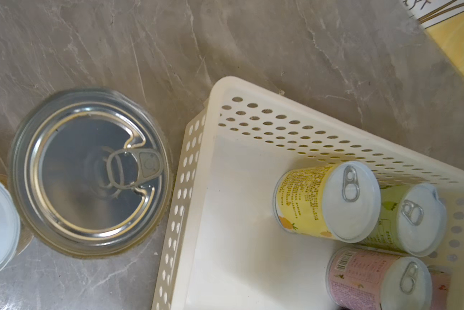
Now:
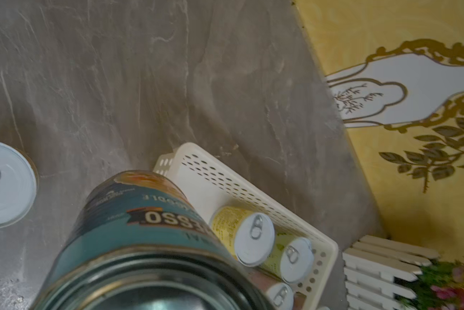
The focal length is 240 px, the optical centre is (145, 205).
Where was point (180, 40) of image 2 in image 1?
out of view
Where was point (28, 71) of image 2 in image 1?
out of view
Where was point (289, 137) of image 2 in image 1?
[351, 61]
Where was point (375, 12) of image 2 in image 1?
out of view
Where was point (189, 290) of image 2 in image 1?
moved
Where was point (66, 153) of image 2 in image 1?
hidden
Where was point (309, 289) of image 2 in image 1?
[454, 258]
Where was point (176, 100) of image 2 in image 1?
[187, 56]
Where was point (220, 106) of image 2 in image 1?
[246, 47]
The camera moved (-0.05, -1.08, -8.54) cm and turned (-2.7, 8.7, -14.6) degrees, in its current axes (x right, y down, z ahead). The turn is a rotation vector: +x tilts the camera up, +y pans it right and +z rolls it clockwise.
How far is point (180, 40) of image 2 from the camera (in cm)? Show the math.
Same point in image 1: out of view, so can't triangulate
Depth ≈ 33.2 cm
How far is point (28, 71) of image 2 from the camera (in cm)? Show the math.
Same point in image 1: out of view, so can't triangulate
Depth ≈ 27.0 cm
